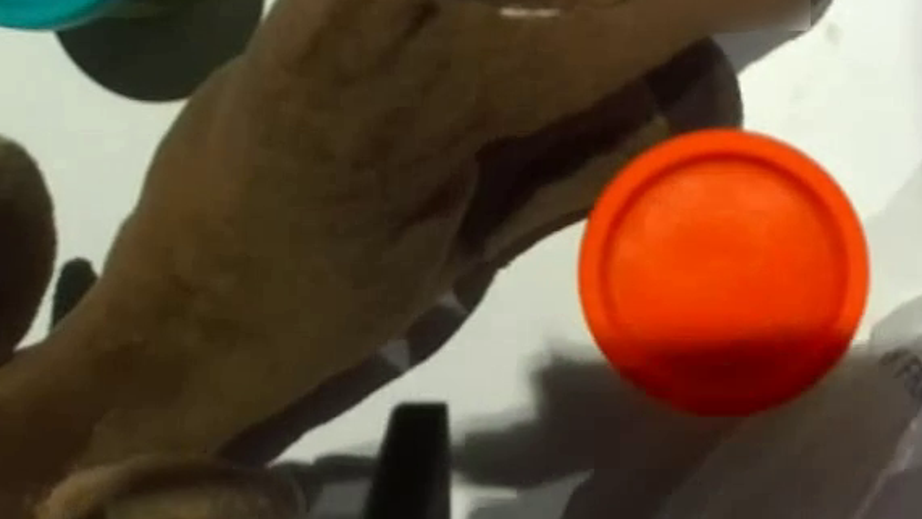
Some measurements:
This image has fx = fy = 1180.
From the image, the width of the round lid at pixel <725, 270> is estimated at 0.051 meters.
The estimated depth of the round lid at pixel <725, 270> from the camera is 0.209 meters.
